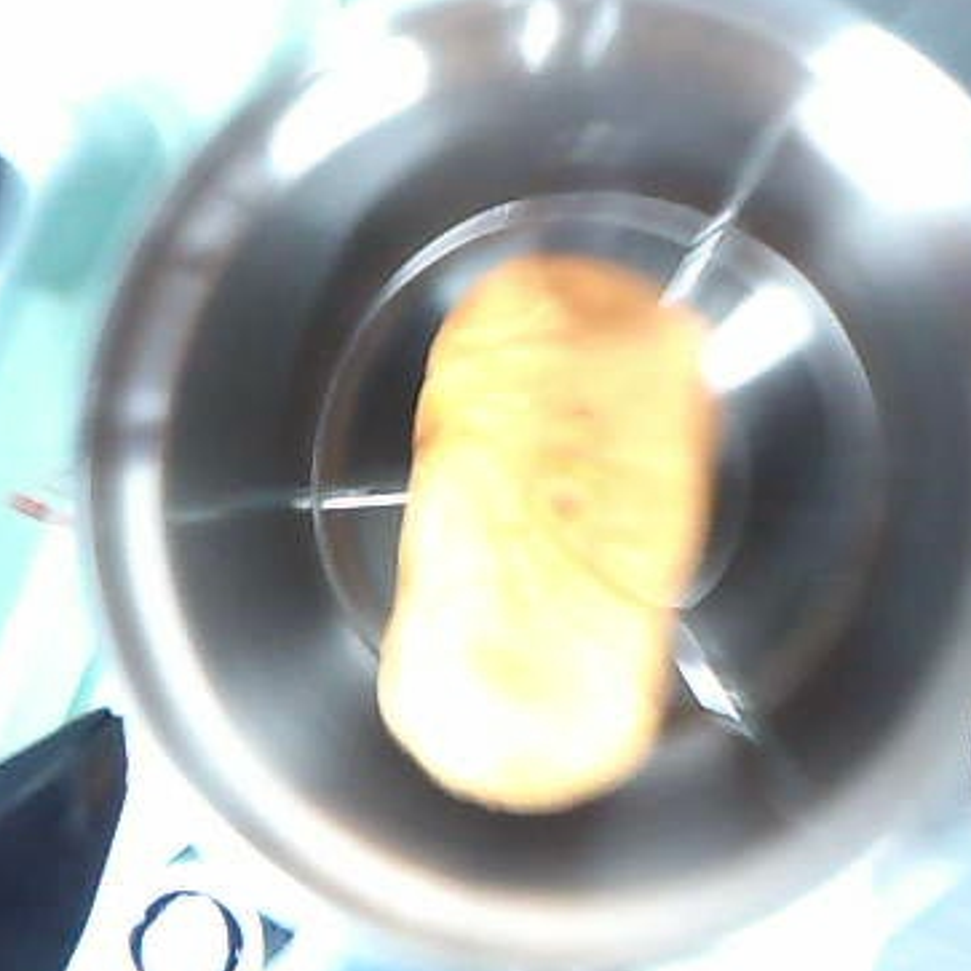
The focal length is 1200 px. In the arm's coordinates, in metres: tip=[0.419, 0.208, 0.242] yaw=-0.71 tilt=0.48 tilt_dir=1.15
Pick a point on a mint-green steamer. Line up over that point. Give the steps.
Mint-green steamer: at (207, 485)
Spot straight below the gripper: (617, 680)
Error right in the image ≈ -0.070 m
Error up in the image ≈ 0.031 m
Image right, in the arm's axes = (cos(yaw), sin(yaw)) = (cos(-0.71), sin(-0.71)) = (0.758, -0.652)
Image up, in the arm's axes = (-sin(yaw), cos(yaw)) = (0.652, 0.758)
Move = error right · image right + error up · image up = -0.070 · (0.758, -0.652) + 0.031 · (0.652, 0.758) = (-0.033, 0.069) m
Goal = tip + move = (0.419, 0.208) + (-0.033, 0.069) = (0.386, 0.277) m
Length of the move = √((-0.033)² + 0.069²) = 0.076 m
Lined up to begin with (within 0.02 m)? 0.076 ≥ 0.02, so no
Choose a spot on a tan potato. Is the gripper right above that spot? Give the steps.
Tan potato: at (547, 525)
Spot straight below the gripper: (617, 680)
Error right in the image ≈ -0.010 m
Error up in the image ≈ 0.024 m
Image right, in the arm's axes = (cos(yaw), sin(yaw)) = (cos(-0.71), sin(-0.71)) = (0.758, -0.652)
Image up, in the arm's axes = (-sin(yaw), cos(yaw)) = (0.652, 0.758)
Move = error right · image right + error up · image up = -0.010 · (0.758, -0.652) + 0.024 · (0.652, 0.758) = (0.008, 0.025) m
Goal = tip + move = (0.419, 0.208) + (0.008, 0.025) = (0.427, 0.233) m
Length of the move = √(0.008² + 0.025²) = 0.026 m
Lined up (within 0.02 m)? 0.026 ≥ 0.02, so no
